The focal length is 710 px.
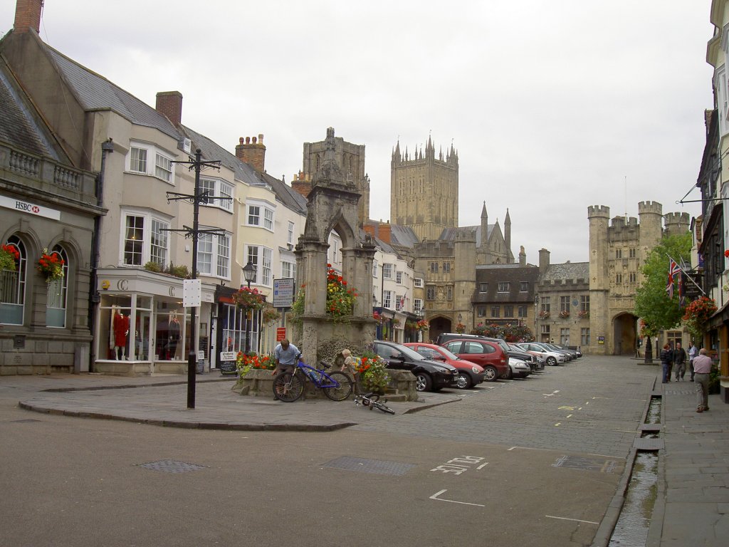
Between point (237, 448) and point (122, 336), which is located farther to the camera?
point (122, 336)

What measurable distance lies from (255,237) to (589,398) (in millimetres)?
19367

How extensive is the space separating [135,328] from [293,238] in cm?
1713

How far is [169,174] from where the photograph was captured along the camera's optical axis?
28.2 meters

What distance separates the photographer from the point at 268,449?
405 inches

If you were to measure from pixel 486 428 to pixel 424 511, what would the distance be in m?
7.32

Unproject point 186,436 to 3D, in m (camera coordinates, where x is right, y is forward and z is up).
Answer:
(-2.82, 11.20, -2.57)

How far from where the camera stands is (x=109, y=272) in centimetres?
2473

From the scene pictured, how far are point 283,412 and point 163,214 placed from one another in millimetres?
14893

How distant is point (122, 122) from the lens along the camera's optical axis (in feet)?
84.8

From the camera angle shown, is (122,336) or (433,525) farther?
(122,336)

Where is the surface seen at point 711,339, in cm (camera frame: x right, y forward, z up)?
(1430, 2922, -271)

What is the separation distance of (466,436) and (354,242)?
796 centimetres

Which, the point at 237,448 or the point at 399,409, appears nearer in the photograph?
the point at 237,448

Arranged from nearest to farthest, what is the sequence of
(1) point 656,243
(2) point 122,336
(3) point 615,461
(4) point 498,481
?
(4) point 498,481 < (3) point 615,461 < (2) point 122,336 < (1) point 656,243

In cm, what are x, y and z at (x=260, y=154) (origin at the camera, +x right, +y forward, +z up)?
(-647, 4400, 740)

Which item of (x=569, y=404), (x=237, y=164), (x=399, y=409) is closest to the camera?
(x=399, y=409)

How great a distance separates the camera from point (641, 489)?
914 cm

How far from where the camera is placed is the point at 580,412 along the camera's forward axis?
18.5m

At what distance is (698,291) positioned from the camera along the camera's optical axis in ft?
99.5

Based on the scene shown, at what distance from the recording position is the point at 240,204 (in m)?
35.6

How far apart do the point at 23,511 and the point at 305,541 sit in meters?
2.52

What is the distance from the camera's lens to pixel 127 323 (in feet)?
83.3
